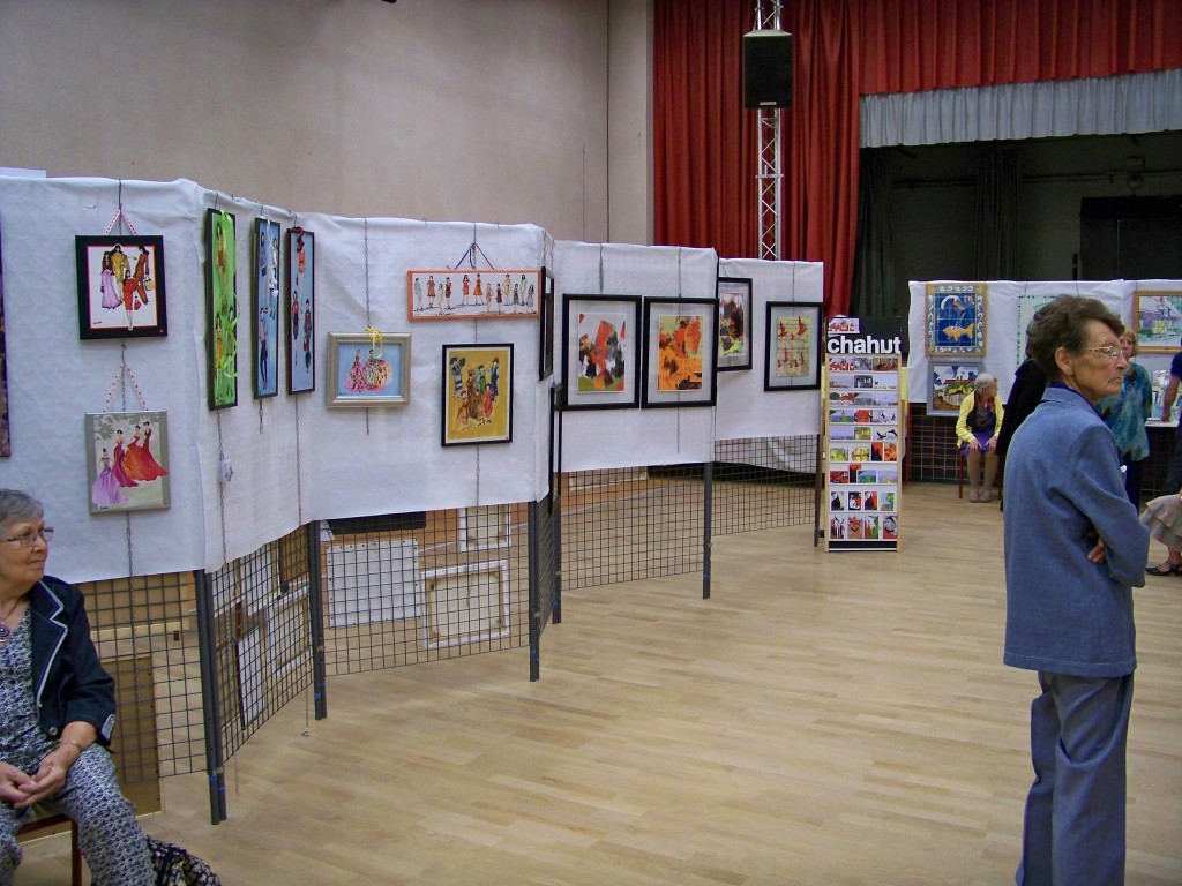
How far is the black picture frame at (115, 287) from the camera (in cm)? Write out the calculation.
Opposite edges: (121, 236), (121, 338)
Real size: about 30.1 cm
Size in the image = 338 - 236 = 102 px
Focal length: about 1130 px
Distance = focal length * real size / size in the image = 1130 * 30.1 / 102 = 333.5 cm
